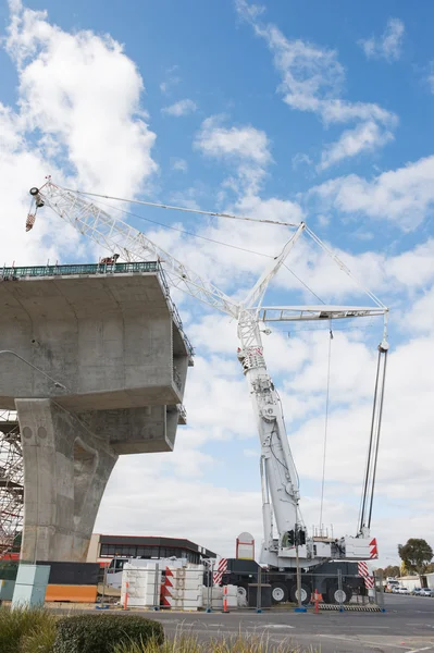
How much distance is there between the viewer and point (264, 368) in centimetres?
3600

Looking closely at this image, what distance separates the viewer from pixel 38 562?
28.2m

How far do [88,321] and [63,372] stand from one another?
10.8 feet

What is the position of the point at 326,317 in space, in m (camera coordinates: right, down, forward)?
(8.30, -0.70, 42.28)

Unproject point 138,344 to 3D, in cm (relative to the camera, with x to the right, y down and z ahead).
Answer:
(-448, 103, 3200)

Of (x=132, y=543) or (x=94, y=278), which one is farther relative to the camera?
(x=132, y=543)

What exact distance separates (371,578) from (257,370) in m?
13.6

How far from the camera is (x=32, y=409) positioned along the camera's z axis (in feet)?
107

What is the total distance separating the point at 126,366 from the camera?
31.8 meters

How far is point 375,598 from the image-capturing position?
31.2 metres

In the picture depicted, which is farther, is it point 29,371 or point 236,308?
point 236,308

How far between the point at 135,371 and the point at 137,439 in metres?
10.5

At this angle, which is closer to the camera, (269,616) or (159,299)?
(269,616)

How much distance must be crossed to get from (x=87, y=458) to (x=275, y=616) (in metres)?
22.2

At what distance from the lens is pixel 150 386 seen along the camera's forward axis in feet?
103

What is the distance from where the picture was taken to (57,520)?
33.0 metres

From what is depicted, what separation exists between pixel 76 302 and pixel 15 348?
490cm

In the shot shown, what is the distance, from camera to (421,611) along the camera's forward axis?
30.4m

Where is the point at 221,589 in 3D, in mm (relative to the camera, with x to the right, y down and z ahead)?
(209, 12616, 26891)

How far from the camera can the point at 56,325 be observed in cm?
3291

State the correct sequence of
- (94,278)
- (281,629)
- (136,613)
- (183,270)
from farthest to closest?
(183,270)
(94,278)
(136,613)
(281,629)

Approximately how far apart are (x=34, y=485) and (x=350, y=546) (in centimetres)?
1885

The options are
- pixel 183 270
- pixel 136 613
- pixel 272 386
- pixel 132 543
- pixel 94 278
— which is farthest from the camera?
pixel 132 543
